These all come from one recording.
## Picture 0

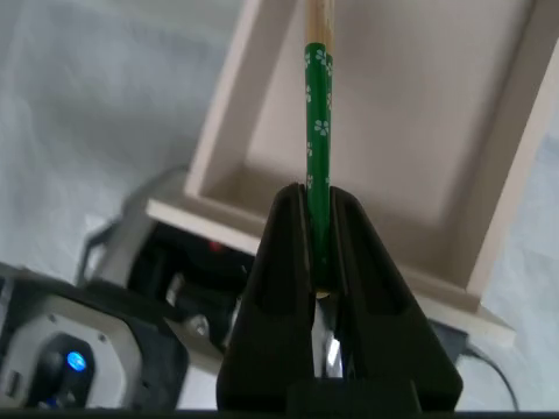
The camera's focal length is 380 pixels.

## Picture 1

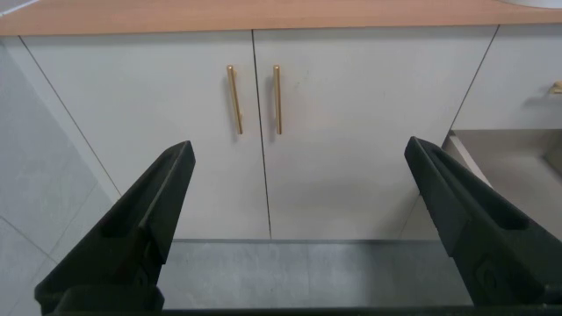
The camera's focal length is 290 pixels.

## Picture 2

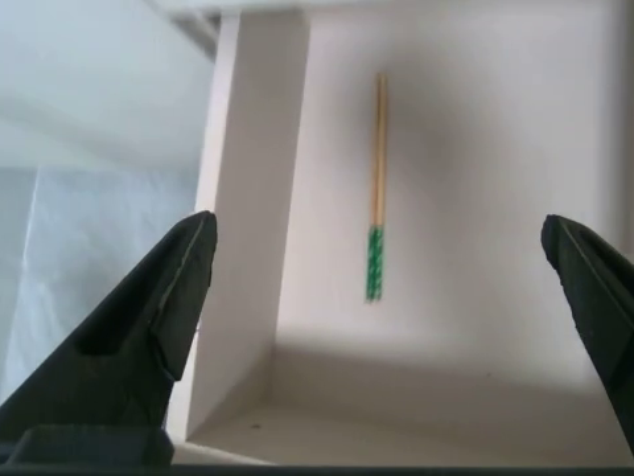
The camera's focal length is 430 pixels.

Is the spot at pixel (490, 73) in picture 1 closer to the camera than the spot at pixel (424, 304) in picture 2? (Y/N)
N.
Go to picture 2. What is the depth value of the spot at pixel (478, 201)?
39.5 centimetres.
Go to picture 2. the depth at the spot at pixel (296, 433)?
38.0 centimetres.
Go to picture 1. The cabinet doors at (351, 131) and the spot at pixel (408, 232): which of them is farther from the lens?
The spot at pixel (408, 232).
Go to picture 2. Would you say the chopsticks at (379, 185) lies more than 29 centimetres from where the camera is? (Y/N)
Y.
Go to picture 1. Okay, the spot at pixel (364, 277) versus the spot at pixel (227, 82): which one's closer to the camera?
The spot at pixel (227, 82).
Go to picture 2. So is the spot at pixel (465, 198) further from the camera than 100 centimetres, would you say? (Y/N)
N.
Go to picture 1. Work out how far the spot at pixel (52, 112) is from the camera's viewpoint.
57.9 centimetres.
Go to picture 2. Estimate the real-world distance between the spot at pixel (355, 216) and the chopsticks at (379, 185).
3.9 centimetres.
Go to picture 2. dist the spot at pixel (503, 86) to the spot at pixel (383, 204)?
15.7 centimetres.
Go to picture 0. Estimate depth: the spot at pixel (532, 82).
42.2 centimetres.
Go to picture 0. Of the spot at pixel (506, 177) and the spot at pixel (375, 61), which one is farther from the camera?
The spot at pixel (375, 61).
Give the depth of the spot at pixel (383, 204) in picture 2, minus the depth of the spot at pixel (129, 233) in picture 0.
-37.4 centimetres.
